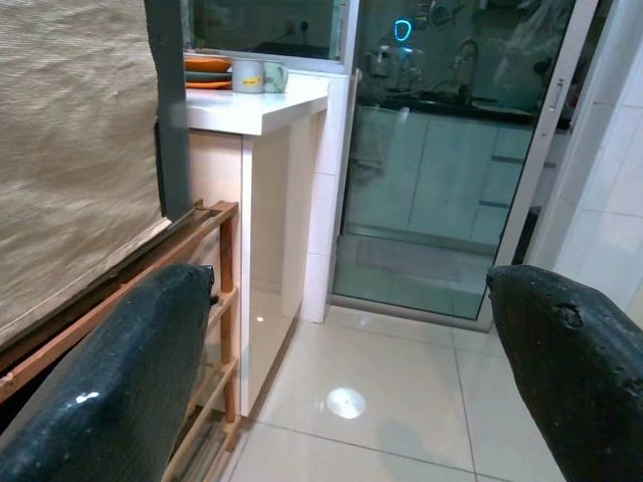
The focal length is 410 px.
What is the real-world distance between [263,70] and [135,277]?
2.290 ft

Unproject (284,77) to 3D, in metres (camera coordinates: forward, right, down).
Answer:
(1.021, -0.095, -0.408)

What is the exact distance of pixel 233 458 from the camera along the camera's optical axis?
2.959 feet

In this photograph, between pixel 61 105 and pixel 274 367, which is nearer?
pixel 61 105

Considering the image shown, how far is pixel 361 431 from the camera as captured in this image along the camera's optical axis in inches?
39.02

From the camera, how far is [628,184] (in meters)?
0.985

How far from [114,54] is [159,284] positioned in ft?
1.296

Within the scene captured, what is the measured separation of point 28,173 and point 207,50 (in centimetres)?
88.8

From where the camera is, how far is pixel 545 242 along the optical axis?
116.4cm

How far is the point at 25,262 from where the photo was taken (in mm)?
327

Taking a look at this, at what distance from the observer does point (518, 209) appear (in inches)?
46.24

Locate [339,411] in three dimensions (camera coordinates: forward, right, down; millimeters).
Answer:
(1037, 44, 454)

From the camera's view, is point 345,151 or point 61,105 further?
point 345,151

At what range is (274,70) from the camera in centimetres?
100.5

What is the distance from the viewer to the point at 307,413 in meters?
1.023

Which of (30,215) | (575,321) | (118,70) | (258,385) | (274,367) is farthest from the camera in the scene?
(274,367)

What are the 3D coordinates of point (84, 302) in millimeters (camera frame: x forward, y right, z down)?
(406, -242, 67)

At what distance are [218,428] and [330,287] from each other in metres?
0.607

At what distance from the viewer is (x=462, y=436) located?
3.282 ft

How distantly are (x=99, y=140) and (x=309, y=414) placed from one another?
86.0 cm

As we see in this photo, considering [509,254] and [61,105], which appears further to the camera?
[509,254]

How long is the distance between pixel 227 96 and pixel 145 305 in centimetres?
86.1

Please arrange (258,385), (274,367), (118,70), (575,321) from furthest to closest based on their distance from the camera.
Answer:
1. (274,367)
2. (258,385)
3. (118,70)
4. (575,321)
